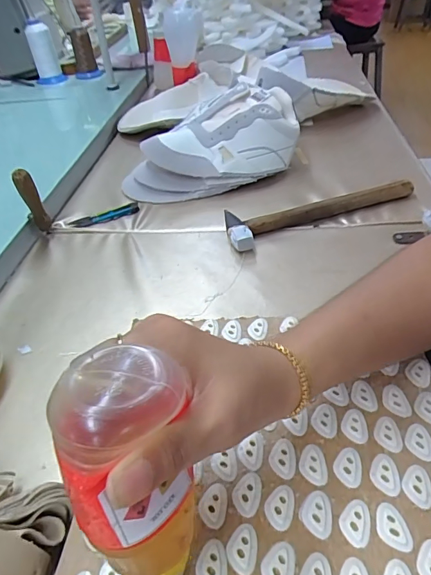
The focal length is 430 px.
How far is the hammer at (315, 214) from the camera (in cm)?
55.2
